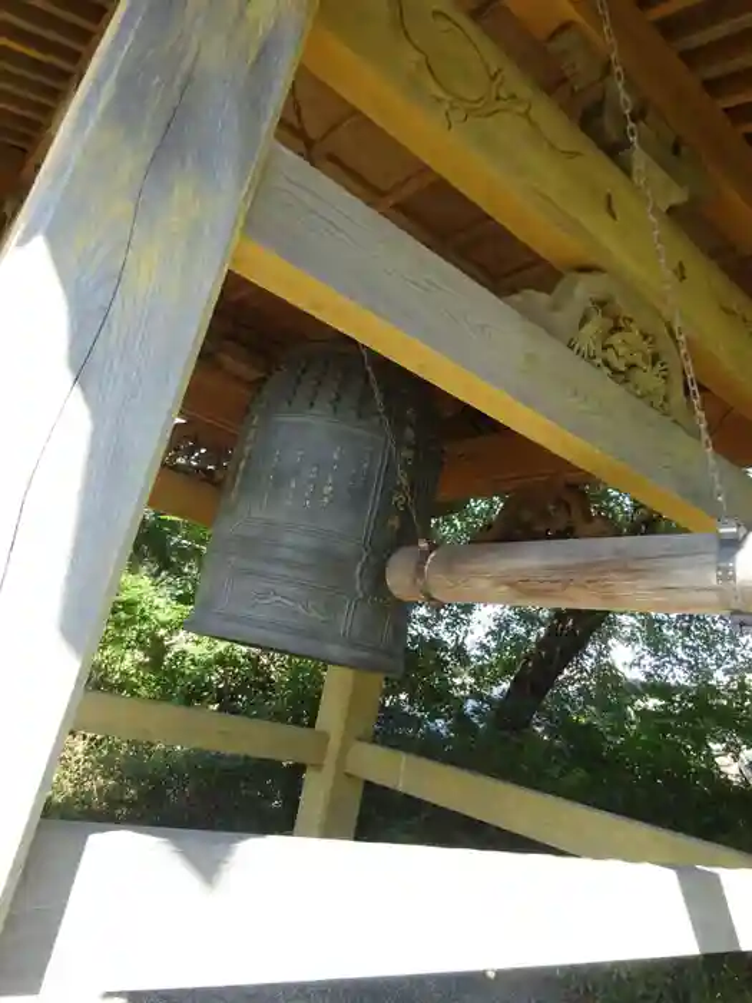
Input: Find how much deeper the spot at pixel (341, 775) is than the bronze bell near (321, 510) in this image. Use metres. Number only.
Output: 1.67
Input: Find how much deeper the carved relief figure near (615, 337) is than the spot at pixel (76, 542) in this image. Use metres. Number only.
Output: 1.16
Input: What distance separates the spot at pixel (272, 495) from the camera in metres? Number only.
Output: 4.09
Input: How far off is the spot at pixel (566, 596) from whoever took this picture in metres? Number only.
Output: 3.61
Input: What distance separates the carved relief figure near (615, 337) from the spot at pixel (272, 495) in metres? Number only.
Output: 1.13
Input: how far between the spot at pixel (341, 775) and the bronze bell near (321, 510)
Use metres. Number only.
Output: 2.02
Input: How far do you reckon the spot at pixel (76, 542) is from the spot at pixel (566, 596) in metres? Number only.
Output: 1.52
